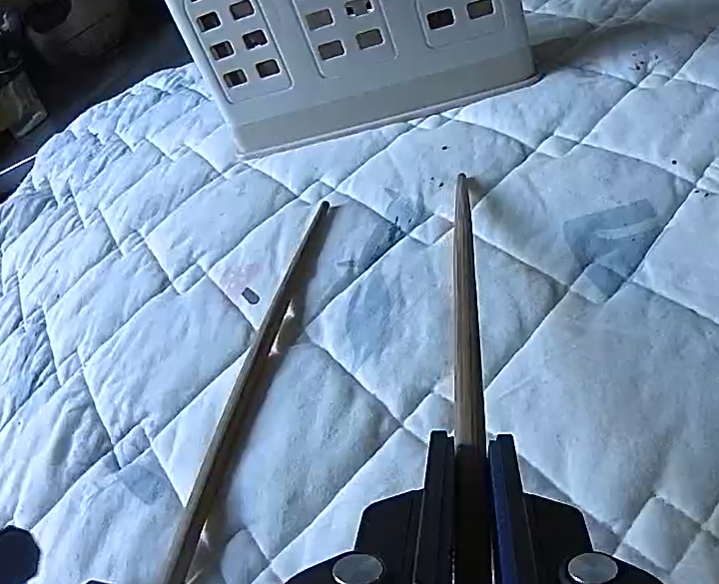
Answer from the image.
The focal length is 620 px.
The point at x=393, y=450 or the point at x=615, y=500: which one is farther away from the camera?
point at x=393, y=450

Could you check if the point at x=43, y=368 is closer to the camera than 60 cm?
Yep

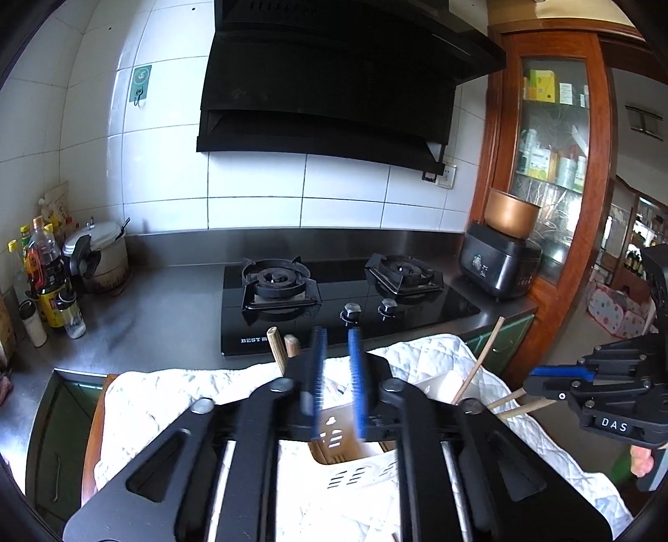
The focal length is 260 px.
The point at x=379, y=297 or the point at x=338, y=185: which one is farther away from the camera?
point at x=338, y=185

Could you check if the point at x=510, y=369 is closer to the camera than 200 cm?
Yep

